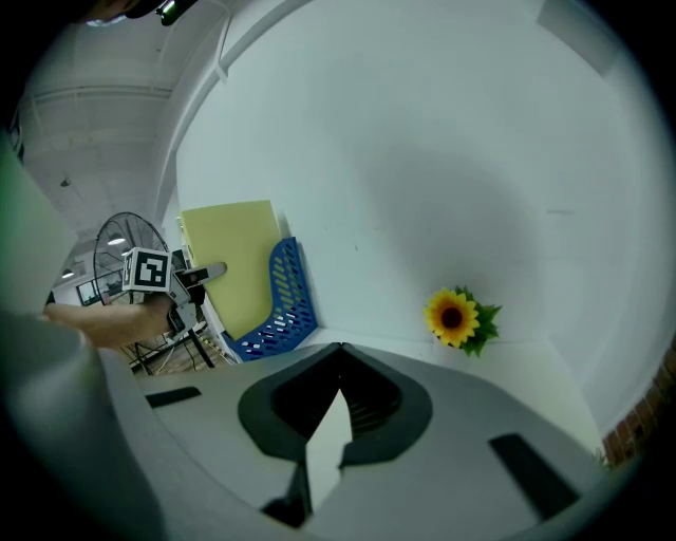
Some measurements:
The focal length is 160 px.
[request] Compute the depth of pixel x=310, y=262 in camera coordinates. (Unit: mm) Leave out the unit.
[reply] 455
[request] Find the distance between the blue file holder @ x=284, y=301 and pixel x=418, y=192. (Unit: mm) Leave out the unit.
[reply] 407
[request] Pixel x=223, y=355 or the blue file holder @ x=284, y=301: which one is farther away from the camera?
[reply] pixel x=223, y=355
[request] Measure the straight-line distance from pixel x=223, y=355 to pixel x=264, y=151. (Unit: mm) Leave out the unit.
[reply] 2041
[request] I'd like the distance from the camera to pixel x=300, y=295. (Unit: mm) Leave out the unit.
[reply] 451
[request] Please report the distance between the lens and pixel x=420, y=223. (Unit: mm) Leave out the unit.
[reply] 299
